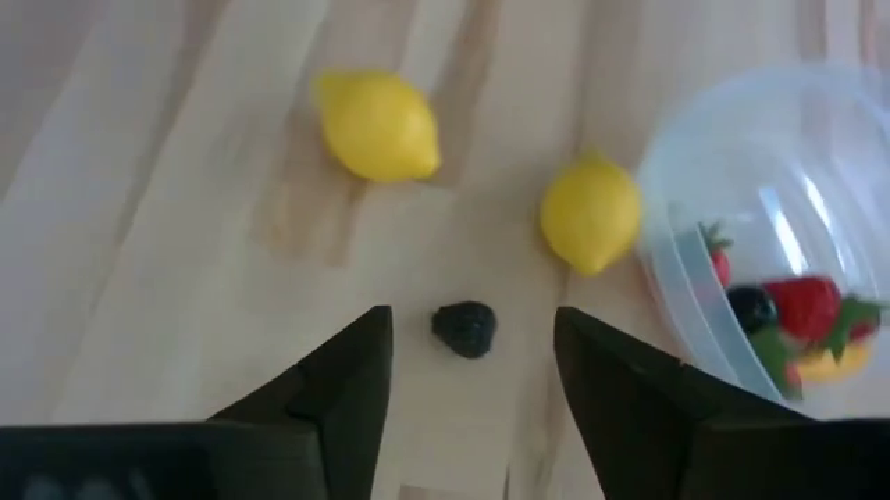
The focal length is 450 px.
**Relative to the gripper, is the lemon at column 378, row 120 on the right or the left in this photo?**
left

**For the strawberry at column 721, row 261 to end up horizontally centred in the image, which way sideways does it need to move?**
left

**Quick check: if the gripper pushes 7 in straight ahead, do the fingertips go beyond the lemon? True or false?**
true

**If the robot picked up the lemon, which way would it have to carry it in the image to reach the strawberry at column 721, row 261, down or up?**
down

